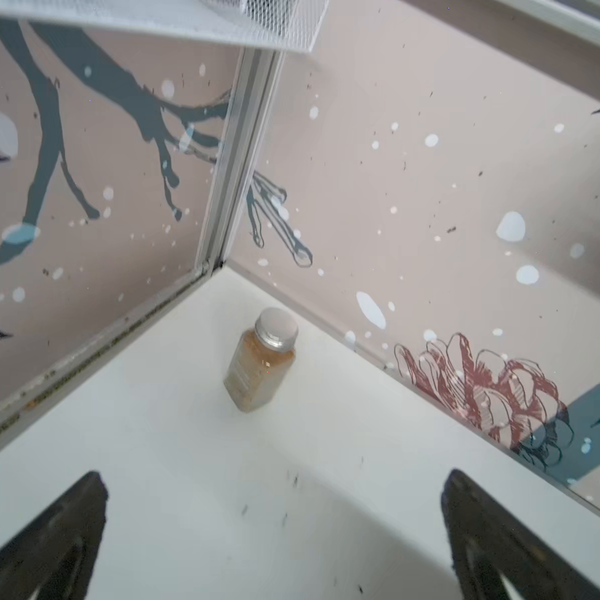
forward gap from fingertips along the gripper's pointing direction to the spice jar ... 22 cm
